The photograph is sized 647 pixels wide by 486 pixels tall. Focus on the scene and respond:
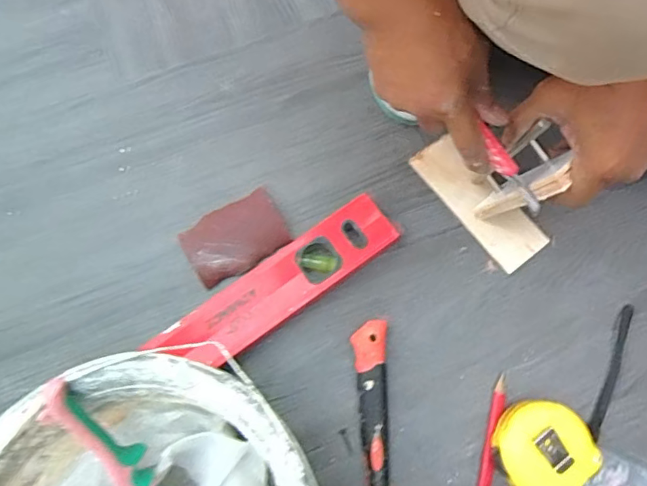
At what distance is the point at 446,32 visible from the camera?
1.049 ft

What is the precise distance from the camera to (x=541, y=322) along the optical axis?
18.69 inches

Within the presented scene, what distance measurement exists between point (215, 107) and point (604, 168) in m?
0.42

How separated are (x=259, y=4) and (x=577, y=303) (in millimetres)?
508

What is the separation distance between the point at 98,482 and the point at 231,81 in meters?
0.42

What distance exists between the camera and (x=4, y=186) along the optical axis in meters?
0.57

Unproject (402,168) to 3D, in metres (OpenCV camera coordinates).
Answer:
(0.088, -0.083, 0.527)

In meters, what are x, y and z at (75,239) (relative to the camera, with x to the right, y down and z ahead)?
(-0.268, -0.005, 0.543)

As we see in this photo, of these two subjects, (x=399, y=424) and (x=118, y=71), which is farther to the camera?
(x=118, y=71)

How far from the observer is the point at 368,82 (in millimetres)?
557

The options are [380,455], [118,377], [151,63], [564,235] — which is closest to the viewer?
[118,377]

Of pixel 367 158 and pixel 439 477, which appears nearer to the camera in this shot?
pixel 439 477

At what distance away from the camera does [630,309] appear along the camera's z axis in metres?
0.47

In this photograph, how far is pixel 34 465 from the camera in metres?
0.37

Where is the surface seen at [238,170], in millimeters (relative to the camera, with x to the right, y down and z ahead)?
(-94, -82, 543)

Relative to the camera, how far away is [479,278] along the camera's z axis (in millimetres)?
491

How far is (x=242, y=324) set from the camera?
0.47 meters

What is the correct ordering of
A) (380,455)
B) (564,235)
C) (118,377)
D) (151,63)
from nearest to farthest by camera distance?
(118,377)
(380,455)
(564,235)
(151,63)

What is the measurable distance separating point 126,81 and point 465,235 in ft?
1.44

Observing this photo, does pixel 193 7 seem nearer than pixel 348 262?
No

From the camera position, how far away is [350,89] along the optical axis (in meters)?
0.56

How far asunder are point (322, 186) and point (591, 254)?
28.8cm

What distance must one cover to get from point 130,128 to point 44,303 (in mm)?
211
